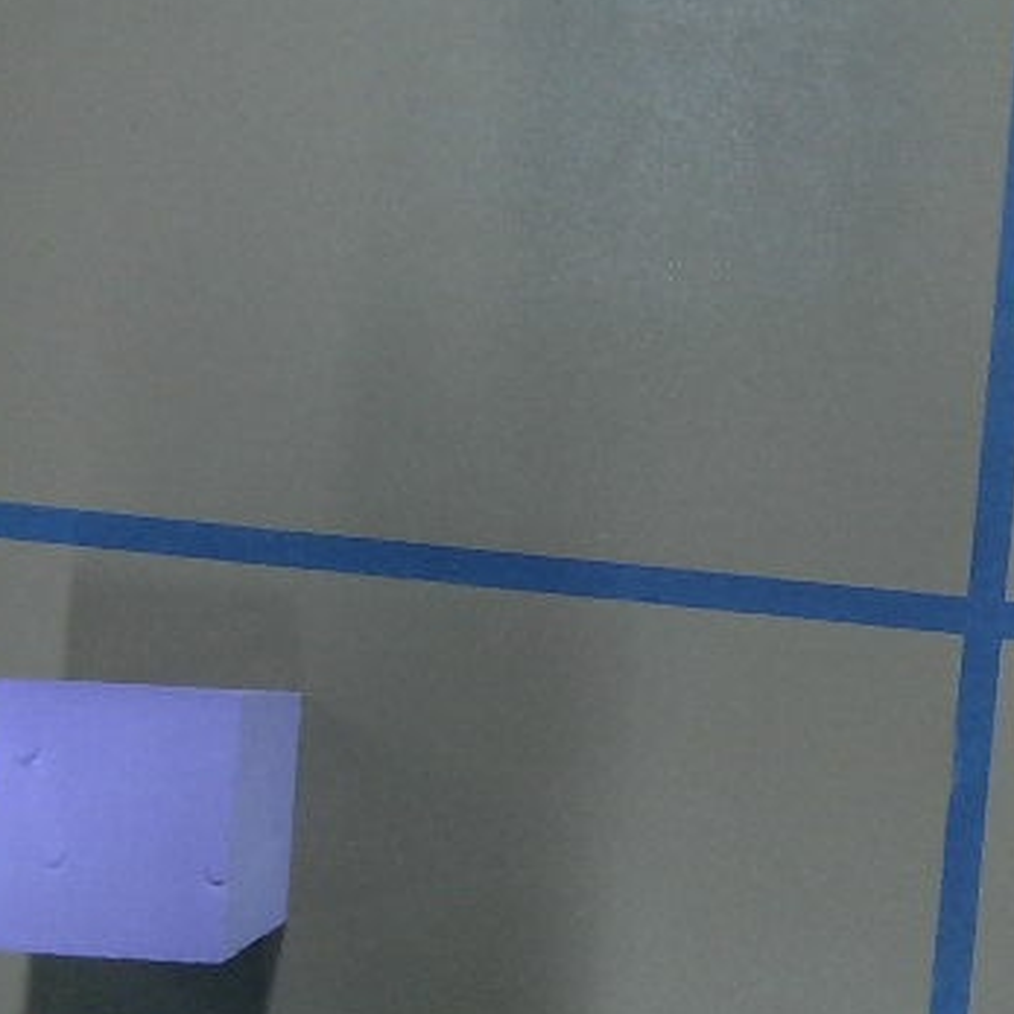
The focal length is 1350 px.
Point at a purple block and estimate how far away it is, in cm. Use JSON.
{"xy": [124, 834], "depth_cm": 30.1}
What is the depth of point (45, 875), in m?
0.30
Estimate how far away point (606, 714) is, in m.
0.36
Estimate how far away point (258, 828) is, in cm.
32.4
